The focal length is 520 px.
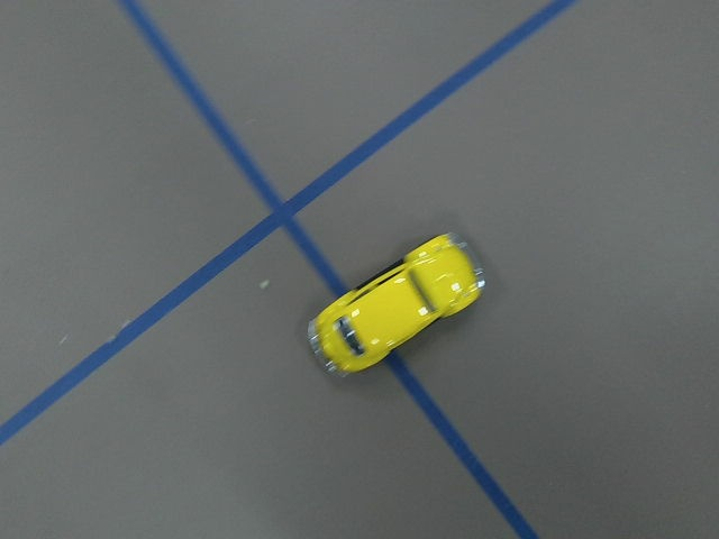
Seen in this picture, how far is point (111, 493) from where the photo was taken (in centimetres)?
34.2

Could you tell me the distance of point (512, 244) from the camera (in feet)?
1.14

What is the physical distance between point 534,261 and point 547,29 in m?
0.15

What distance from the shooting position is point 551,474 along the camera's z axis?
345 millimetres

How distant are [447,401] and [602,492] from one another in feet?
0.39

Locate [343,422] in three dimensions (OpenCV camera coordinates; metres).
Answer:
(-0.011, 0.100, 0.345)

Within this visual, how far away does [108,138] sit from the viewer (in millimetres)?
343

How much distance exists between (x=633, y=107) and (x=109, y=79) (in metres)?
0.35

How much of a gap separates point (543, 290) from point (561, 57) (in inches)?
6.12

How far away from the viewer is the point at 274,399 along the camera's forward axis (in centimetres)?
34.4

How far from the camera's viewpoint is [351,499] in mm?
344

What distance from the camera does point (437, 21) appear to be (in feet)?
1.14

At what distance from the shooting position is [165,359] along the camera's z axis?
34.3 cm

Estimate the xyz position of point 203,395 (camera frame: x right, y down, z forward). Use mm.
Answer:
(-103, 82, 344)

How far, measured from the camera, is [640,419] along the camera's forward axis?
0.35 m

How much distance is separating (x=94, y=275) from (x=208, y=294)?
7.5 centimetres

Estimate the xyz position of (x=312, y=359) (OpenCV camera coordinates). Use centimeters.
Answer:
(-3.1, 5.8, 34.5)

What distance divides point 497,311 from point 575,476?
0.12 meters
